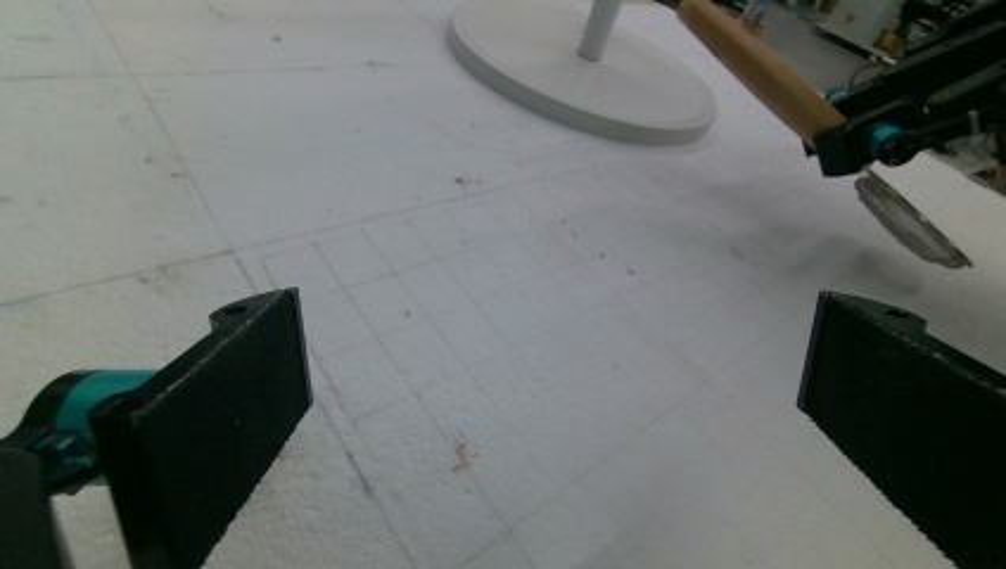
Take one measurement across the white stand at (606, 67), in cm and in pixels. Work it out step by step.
True span ≈ 20.4 cm
Edge pixels: (452, 28), (710, 93)
Span in the image = √((710 − 452)² + (93 − 28)²) = 266 px
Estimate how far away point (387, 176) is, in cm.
23.0
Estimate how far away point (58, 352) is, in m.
0.133
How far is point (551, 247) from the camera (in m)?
0.225
